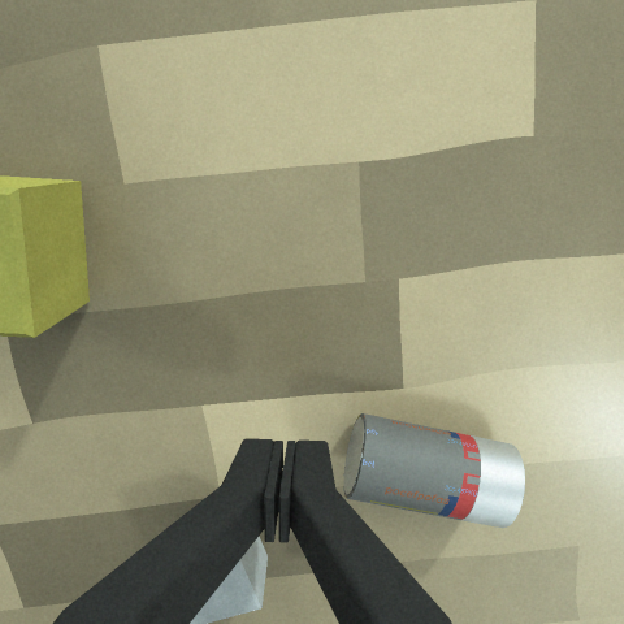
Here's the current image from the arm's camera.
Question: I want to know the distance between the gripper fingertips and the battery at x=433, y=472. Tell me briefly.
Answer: Around 4.4 cm, I'd say.

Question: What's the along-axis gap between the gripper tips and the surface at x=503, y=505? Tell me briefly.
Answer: 0.8 cm from the fingertips.

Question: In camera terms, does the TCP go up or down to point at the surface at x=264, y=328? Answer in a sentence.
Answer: The gripper should go up.

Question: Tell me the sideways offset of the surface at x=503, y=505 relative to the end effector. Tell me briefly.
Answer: About 6.3 cm to the right, I think.

